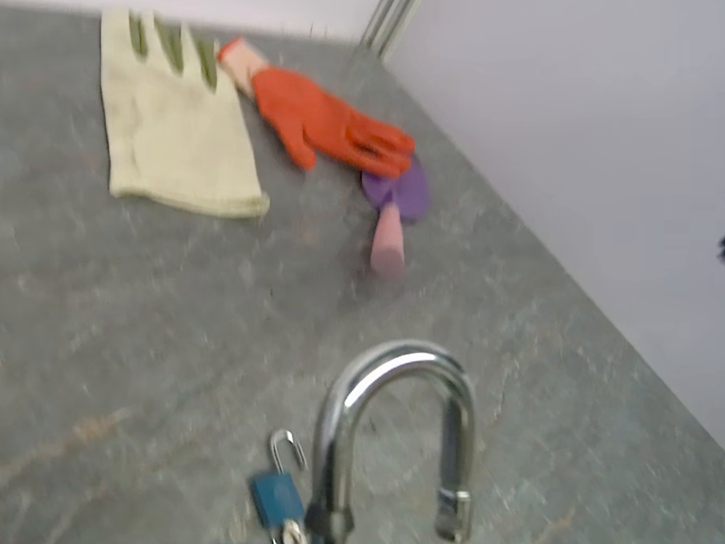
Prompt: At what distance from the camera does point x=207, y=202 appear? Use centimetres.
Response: 41 centimetres.

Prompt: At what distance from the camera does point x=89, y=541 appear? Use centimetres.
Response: 23 centimetres.

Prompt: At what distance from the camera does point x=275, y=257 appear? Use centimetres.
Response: 42 centimetres.

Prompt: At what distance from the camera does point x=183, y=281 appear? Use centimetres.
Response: 36 centimetres.

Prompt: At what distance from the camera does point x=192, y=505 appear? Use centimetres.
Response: 26 centimetres.

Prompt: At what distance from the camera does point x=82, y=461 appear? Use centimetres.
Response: 25 centimetres.

